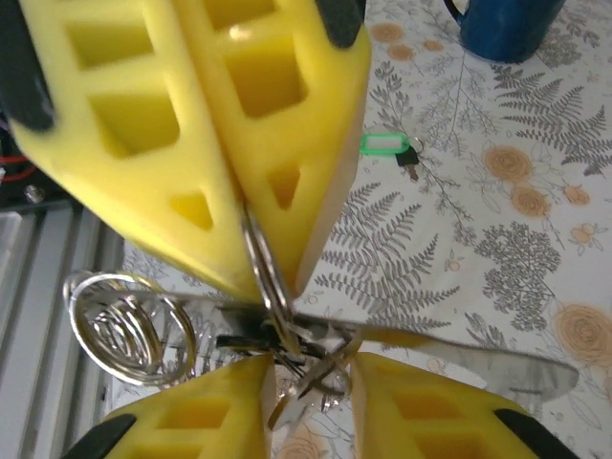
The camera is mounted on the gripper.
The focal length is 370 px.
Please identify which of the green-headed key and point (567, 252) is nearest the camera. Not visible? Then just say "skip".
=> point (567, 252)
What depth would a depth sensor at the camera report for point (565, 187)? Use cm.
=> about 30.1 centimetres
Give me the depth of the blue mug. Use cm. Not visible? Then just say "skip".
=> about 35.4 centimetres
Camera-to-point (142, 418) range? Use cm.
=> about 6.3 centimetres
